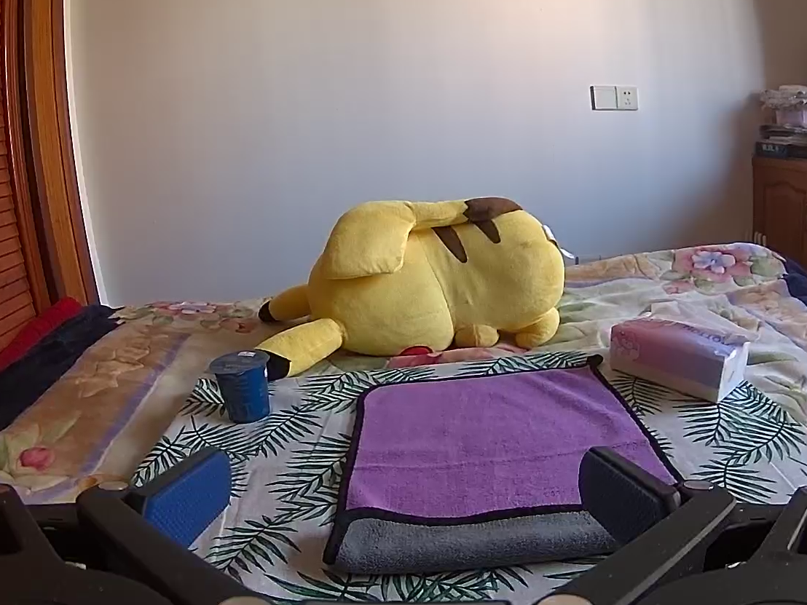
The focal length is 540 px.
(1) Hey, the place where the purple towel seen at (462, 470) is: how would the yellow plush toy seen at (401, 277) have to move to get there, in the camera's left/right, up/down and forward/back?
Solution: right: 5.6 centimeters, then down: 19.4 centimeters, then back: 29.7 centimeters
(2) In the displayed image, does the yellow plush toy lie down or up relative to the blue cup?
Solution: up
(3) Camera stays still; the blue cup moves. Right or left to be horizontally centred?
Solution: right
